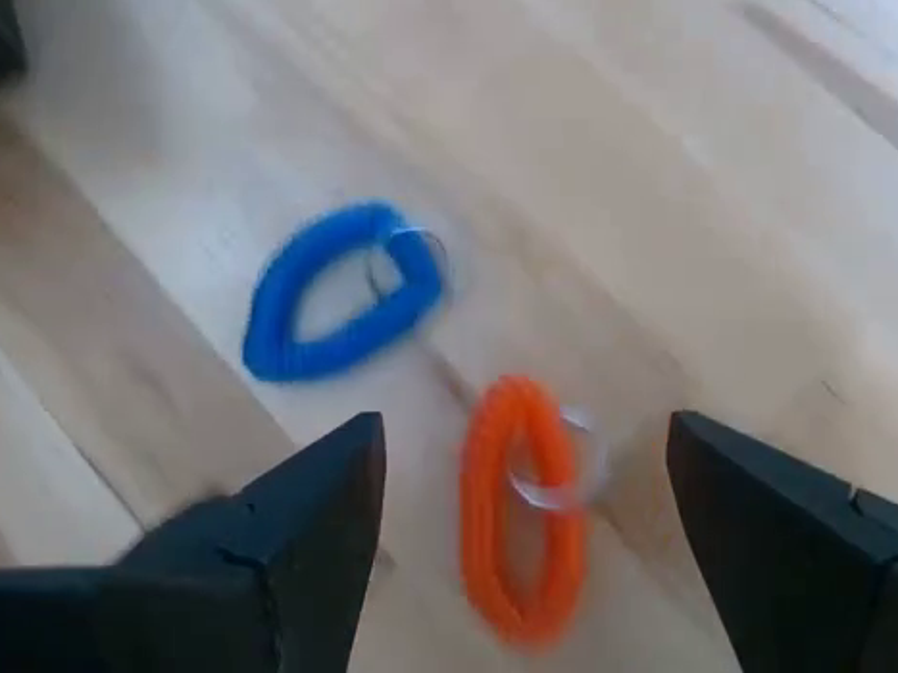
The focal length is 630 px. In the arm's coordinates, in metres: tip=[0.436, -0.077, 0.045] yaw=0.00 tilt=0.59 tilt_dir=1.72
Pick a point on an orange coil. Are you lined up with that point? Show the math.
Orange coil: pixel (516, 420)
Spot straight below the gripper: (542, 440)
Gap right in the image ≈ -0.007 m
Gap up in the image ≈ 0.005 m
Image right, in the arm's axes = (cos(yaw), sin(yaw)) = (cos(0.00), sin(0.00)) = (1.000, 0.000)
Image up, in the arm's axes = (-sin(yaw), cos(yaw)) = (0.000, 1.000)
Move = gap right × image right + gap up × image up = -0.007 × (1.000, 0.000) + 0.005 × (0.000, 1.000) = (-0.007, 0.005) m
Goal = tip + move = (0.436, -0.077) + (-0.007, 0.005) = (0.429, -0.072) m
Distance to move = √((-0.007)² + 0.005²) = 0.009 m
Lined up (within 0.02 m)? 0.009 < 0.02, so yes
